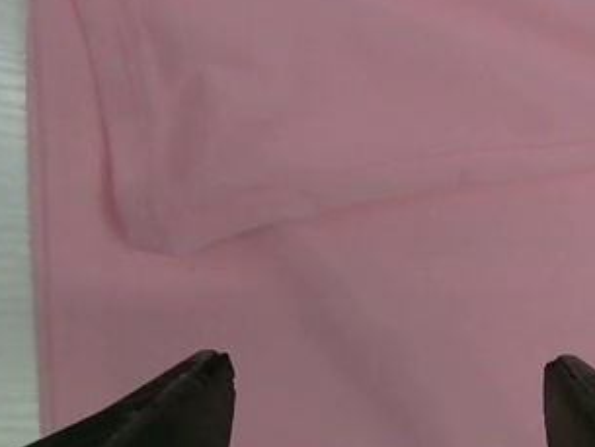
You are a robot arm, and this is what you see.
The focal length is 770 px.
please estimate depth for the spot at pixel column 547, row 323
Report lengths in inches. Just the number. 10.9
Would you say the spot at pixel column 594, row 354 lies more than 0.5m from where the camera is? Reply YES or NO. NO
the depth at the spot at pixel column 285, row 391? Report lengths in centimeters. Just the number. 26.7
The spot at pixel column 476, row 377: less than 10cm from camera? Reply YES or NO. NO
